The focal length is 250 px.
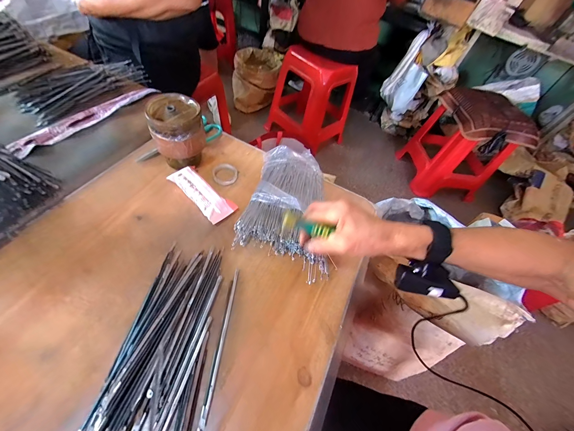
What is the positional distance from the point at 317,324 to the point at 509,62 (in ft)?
6.678

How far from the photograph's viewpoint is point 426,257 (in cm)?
30.9

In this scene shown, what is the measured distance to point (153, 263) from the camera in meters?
0.360

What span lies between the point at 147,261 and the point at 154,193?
0.124 m

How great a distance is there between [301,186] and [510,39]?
1.641 m

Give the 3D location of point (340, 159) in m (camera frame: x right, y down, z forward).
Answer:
(0.334, -0.346, 1.525)

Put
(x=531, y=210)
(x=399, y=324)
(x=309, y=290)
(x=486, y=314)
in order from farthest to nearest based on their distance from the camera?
1. (x=531, y=210)
2. (x=399, y=324)
3. (x=486, y=314)
4. (x=309, y=290)

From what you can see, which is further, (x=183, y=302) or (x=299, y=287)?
(x=299, y=287)

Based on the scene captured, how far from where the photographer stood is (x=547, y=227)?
3.478ft

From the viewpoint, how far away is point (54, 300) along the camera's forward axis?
306 mm

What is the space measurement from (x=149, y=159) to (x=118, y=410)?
0.380 metres

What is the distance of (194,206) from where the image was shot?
1.375 ft

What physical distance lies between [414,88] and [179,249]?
1704mm

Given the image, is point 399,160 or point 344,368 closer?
point 344,368

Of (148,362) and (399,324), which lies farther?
(399,324)

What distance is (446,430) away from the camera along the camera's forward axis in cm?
32.0

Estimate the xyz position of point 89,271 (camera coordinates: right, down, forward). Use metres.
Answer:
(-0.269, 0.076, 0.335)

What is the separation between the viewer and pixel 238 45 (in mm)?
1869

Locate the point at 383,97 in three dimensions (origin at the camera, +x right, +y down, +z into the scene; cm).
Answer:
(66.9, -82.0, 169.8)

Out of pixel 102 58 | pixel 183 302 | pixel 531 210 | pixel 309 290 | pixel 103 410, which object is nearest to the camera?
pixel 103 410

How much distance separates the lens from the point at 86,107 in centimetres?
50.0

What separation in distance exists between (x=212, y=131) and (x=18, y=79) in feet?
1.378

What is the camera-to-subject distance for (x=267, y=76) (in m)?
1.556
